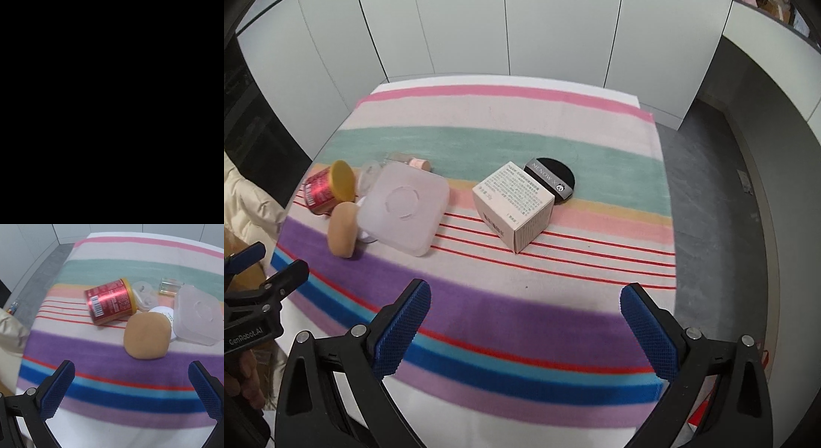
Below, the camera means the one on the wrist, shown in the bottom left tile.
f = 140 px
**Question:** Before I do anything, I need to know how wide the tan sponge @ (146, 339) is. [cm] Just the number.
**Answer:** 6.2

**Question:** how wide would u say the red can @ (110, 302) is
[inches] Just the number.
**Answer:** 2.4

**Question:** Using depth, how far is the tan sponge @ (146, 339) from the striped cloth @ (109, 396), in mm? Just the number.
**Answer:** 92

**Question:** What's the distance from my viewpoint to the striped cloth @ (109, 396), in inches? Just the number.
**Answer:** 6.6

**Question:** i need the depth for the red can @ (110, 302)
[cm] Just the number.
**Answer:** 17.9

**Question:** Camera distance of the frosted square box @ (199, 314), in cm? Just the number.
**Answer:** 18.5

